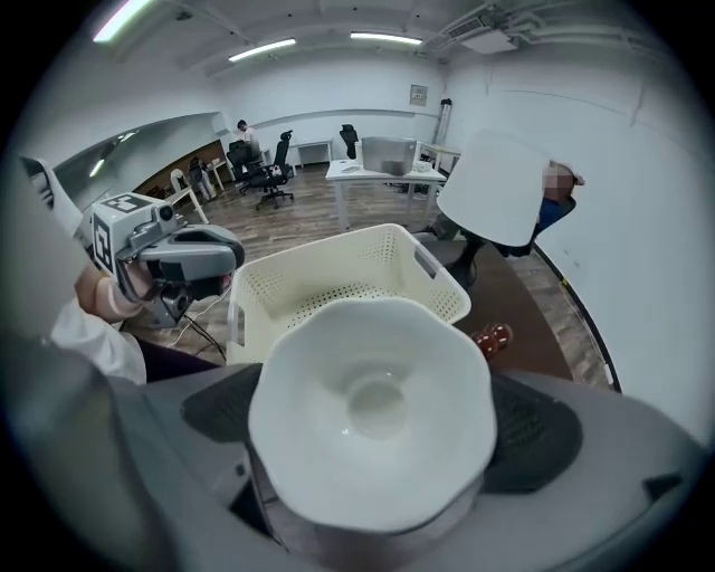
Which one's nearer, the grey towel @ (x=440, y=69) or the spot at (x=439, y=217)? No grey towel in view, so I can't say.
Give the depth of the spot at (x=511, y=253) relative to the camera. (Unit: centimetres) The camera is 107.2 cm from the spot at (x=511, y=253).
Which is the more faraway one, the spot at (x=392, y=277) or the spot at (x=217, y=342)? Farther: the spot at (x=217, y=342)
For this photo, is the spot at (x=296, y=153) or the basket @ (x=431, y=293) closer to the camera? Closer: the basket @ (x=431, y=293)
